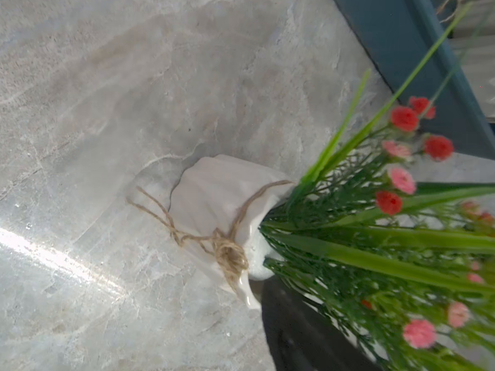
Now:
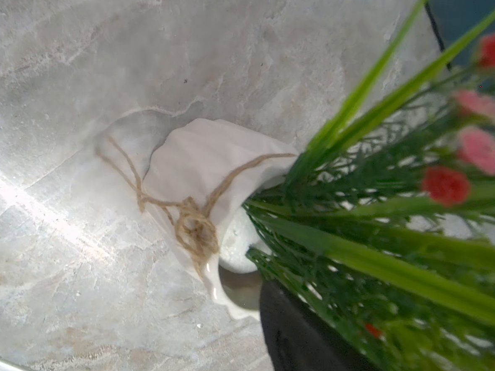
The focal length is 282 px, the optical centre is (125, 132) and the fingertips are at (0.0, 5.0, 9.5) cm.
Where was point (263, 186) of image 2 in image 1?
[270, 210]
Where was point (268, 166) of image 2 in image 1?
[271, 195]
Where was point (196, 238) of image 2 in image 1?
[228, 260]
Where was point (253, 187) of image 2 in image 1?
[264, 213]
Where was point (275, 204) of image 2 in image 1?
[281, 221]
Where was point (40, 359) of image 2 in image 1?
out of view
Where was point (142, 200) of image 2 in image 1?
[182, 238]
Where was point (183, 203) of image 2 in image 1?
[213, 234]
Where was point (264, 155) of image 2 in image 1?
[266, 185]
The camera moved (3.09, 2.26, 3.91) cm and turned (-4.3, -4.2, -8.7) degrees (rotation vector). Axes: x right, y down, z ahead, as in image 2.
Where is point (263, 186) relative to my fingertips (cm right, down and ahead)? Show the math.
Match in image 1: (270, 210)
Lens distortion: small, but non-square pixels can throw off triangulation
Depth ≈ 13.5 cm
Right of the camera ≈ 6.6 cm
Down from the camera ≈ 2.4 cm
From the fingertips = (right, down, depth) - fingertips = (6.6, 2.4, 13.5) - (0.0, 5.0, 9.5) = (6.6, -2.6, 4.0) cm
Would the fingertips close on that exact spot? no
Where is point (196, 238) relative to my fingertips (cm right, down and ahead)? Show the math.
Match in image 1: (228, 260)
Lens distortion: small
Without the rotation = (228, 260) rotated by (4.3, 4.2, 8.7) degrees = (229, 254)
Shift in x = 229 - 196 = 33 px
Pixels from centre = 229 - 125 = 104 px
Depth = (focal length * move right - pixels from centre * move ahead) / shift = (282 * 3.09 - 104 * 3.91) / 33 = (871.38 - 406.64) / 33 = 464.74 / 33 = 14.1 cm
Right of the camera ≈ 3.6 cm
Down from the camera ≈ 5.0 cm
From the fingertips = (right, down, depth) - fingertips = (3.6, 5.0, 14.1) - (0.0, 5.0, 9.5) = (3.6, 0.0, 4.6) cm
Would the fingertips close on that exact spot? no
